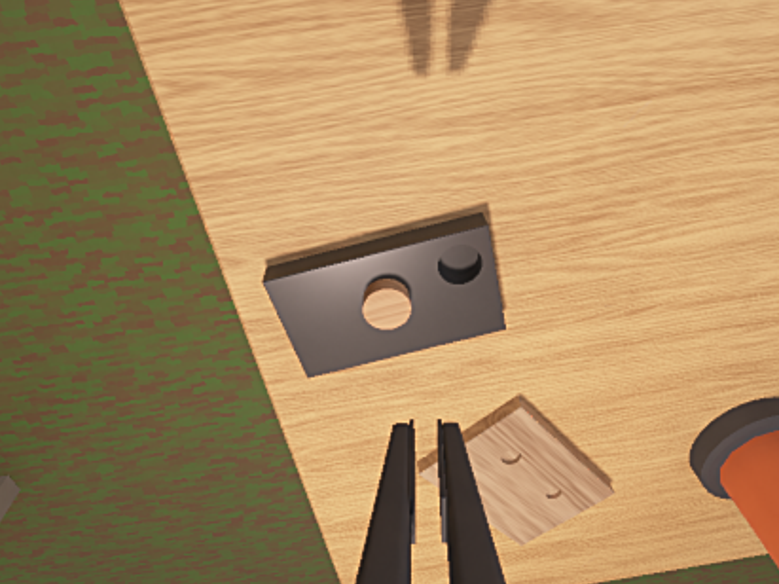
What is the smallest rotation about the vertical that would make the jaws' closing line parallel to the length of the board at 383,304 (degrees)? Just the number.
12
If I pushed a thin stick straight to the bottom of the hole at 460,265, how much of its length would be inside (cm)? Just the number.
1.1
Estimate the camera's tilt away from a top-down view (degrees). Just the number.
31
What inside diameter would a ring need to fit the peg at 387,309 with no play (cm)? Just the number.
2.4
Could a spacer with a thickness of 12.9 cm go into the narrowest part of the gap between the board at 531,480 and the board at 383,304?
no
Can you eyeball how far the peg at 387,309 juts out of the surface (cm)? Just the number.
1.0
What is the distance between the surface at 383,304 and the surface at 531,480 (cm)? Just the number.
19.2
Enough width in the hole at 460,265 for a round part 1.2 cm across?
yes
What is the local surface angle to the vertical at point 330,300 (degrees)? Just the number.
90
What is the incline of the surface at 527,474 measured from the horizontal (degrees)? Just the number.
0
